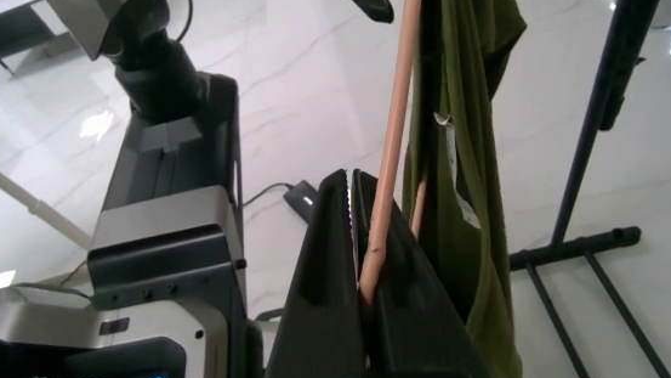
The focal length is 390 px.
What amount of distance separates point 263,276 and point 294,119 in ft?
2.373

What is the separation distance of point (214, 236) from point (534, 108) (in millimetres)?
1301

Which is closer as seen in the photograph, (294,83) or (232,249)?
(232,249)

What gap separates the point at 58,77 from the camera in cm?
275.3

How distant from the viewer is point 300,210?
4.227 ft

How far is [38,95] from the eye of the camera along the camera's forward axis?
2.638 m

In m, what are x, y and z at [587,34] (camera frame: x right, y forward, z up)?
(0.947, 1.511, 0.579)

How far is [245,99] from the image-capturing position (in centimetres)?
184.5

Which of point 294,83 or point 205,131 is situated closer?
point 205,131

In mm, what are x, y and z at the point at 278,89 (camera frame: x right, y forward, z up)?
(-266, 1827, 462)

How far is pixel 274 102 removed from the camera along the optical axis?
1769mm

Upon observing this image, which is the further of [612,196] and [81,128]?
[81,128]

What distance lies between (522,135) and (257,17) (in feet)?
5.739

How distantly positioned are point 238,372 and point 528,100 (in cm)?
138.4

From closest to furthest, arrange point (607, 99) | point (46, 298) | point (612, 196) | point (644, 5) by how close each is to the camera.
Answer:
point (46, 298) → point (644, 5) → point (607, 99) → point (612, 196)

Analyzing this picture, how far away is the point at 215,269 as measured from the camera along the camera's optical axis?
0.370 meters

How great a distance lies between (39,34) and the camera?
2.929m

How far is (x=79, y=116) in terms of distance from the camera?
7.600 feet

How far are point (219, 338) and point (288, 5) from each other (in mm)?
2403

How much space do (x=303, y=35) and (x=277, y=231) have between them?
1.229 m

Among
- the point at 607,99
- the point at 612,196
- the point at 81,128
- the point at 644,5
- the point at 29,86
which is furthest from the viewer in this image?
the point at 29,86

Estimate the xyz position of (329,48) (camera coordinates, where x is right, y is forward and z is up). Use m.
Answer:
(-0.031, 1.949, 0.694)

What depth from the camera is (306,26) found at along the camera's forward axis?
7.039 ft
